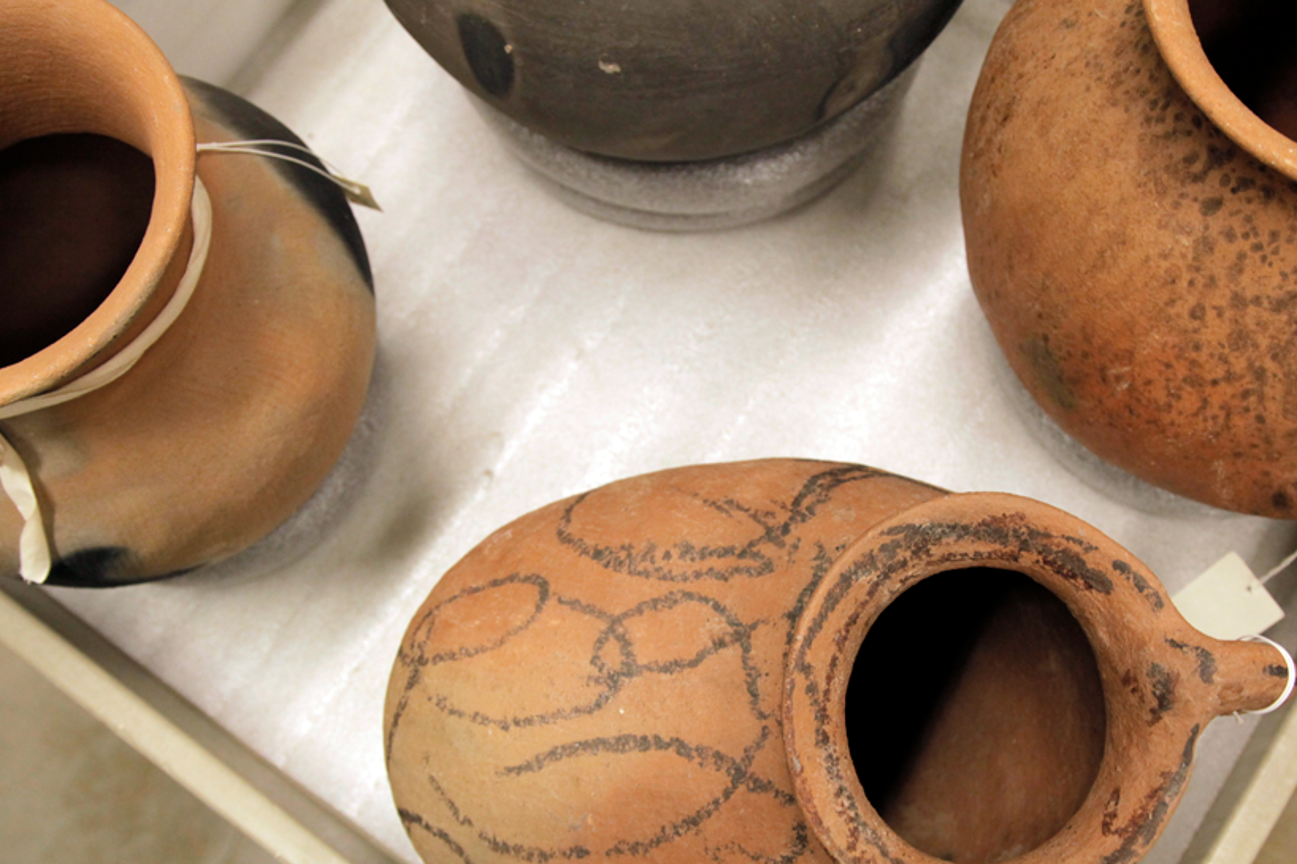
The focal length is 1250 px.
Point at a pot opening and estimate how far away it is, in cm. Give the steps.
Pixel: (975, 715)
Edge pixels: (975, 568), (975, 861)
Size in the image = 861 - 568 = 293 px
Real size ~ 8.2 cm
Depth = focal length * real size / size in the image = 1250 * 8.2 / 293 = 35.0 cm
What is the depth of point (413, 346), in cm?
51.9
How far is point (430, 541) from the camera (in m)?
0.498
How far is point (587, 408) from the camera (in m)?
0.513
